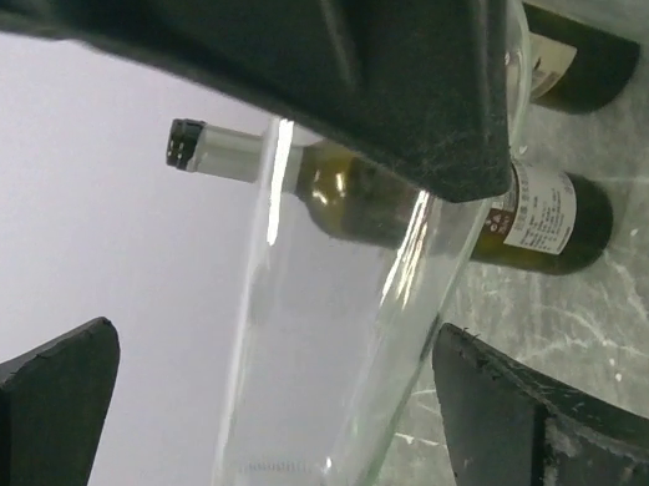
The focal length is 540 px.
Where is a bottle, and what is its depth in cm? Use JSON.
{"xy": [586, 60], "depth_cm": 35.0}
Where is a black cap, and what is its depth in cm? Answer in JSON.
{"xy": [186, 130], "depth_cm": 29.6}
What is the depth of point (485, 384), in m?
0.113
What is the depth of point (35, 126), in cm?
58.9
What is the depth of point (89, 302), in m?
0.582
